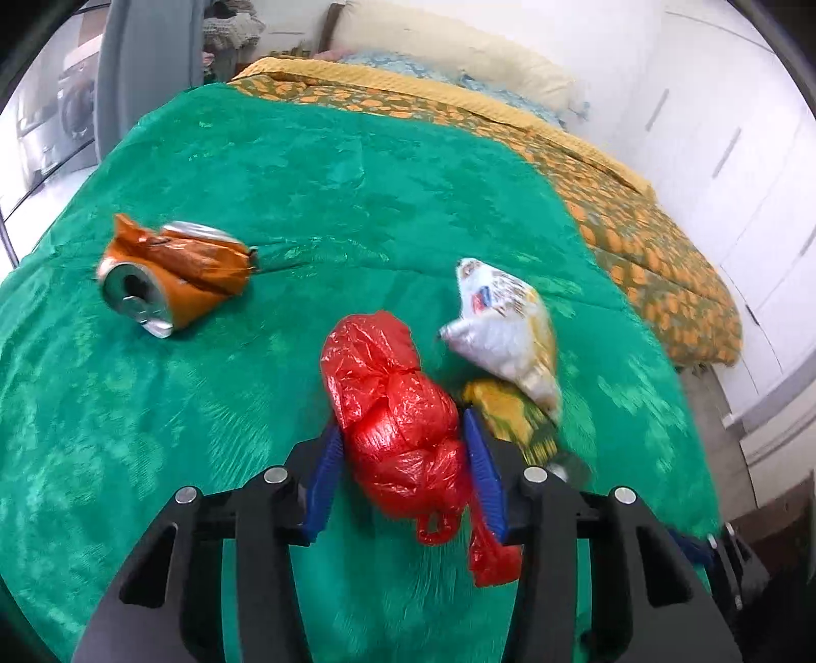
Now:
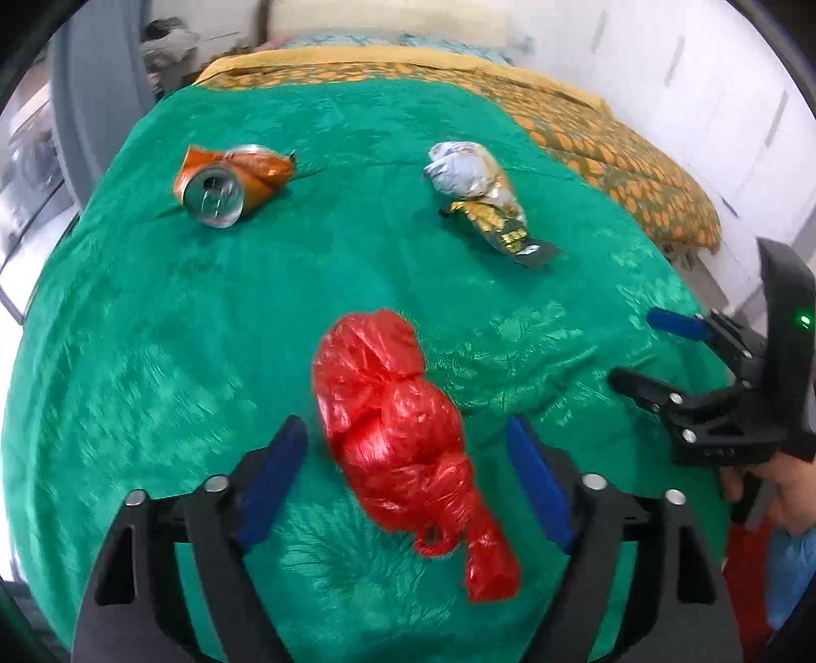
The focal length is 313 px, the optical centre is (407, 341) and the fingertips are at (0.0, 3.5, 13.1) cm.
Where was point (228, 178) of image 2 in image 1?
[150, 283]
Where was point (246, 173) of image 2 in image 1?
[176, 277]
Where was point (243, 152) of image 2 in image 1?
[188, 234]
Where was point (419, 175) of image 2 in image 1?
[435, 301]
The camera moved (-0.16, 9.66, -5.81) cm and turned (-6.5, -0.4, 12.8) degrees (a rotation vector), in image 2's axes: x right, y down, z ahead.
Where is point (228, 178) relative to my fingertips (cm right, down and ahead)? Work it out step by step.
Same point in image 1: (150, 283)
Lens distortion: too large to triangulate
Depth ≈ 16.3 cm
Right of the camera ≈ -12.0 cm
Down from the camera ≈ -10.9 cm
From the fingertips = (right, down, depth) − fingertips = (-12.0, -10.9, 16.3) − (0.0, 3.5, 13.1) = (-12.0, -14.4, 3.2) cm
Between the fingers? no
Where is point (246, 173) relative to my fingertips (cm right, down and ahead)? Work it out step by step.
Same point in image 1: (176, 277)
Lens distortion: too large to triangulate
Depth ≈ 17.3 cm
Right of the camera ≈ -11.2 cm
Down from the camera ≈ -11.6 cm
From the fingertips = (right, down, depth) − fingertips = (-11.2, -11.6, 17.3) − (0.0, 3.5, 13.1) = (-11.2, -15.1, 4.2) cm
Between the fingers? no
